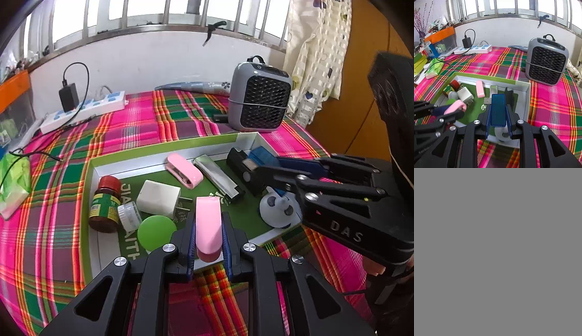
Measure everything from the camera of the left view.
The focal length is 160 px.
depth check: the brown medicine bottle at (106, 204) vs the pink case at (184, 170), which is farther the pink case
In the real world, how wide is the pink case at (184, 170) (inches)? 1.0 inches
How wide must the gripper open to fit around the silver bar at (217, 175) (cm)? 2.1 centimetres
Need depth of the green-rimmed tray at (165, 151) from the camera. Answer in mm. 195 millimetres
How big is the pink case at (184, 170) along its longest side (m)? 0.049 metres
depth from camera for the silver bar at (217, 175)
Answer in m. 0.193 metres
